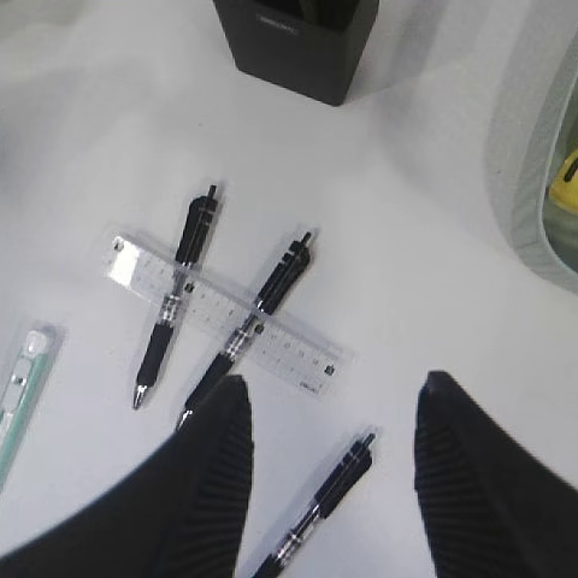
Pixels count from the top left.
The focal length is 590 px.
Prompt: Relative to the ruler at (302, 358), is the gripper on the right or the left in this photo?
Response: right

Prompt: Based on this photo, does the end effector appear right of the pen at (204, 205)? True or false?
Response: true

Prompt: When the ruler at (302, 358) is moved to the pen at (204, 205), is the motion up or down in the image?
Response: up

